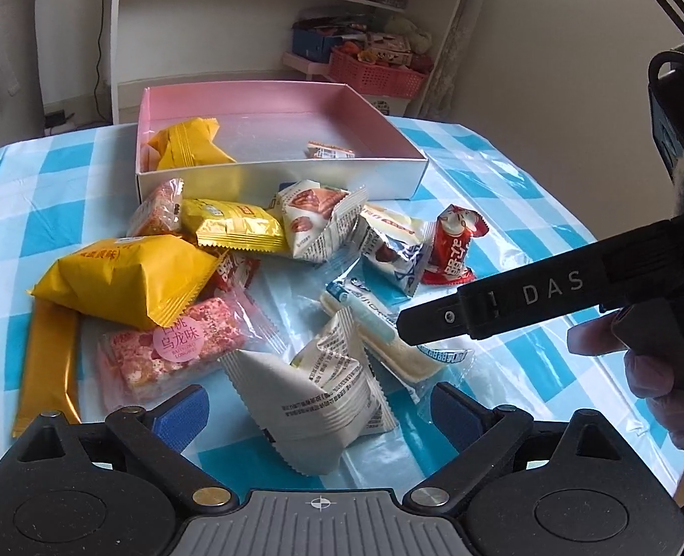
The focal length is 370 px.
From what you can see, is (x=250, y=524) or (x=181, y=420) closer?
(x=250, y=524)

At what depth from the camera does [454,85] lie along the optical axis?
1.137m

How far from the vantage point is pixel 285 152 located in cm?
36.4

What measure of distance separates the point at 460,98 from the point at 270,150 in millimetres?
1042

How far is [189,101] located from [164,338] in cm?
31.8

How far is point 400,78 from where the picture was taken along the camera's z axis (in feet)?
3.467

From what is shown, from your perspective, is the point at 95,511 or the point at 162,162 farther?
the point at 162,162

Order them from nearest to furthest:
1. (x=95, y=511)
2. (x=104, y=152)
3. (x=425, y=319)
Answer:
1. (x=95, y=511)
2. (x=425, y=319)
3. (x=104, y=152)

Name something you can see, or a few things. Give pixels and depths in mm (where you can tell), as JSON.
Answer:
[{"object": "small orange-white bar", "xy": [329, 151]}, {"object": "white crimped packet", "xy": [322, 403], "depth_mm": 127}, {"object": "yellow pack", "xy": [189, 148], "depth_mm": 259}, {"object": "pink box", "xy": [389, 145], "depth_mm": 376}]

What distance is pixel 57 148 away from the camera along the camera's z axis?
0.294 metres

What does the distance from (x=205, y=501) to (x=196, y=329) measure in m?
0.137

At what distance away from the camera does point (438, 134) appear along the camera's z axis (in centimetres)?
52.8

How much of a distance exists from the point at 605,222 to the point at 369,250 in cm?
92.0

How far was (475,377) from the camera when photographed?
9.04 inches

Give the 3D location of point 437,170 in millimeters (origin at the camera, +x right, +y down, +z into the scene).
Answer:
(115, -129, 425)

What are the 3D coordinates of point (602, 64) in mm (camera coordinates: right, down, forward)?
(698, -576, 687)

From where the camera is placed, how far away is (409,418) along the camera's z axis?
0.663ft

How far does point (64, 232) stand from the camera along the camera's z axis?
22.6cm
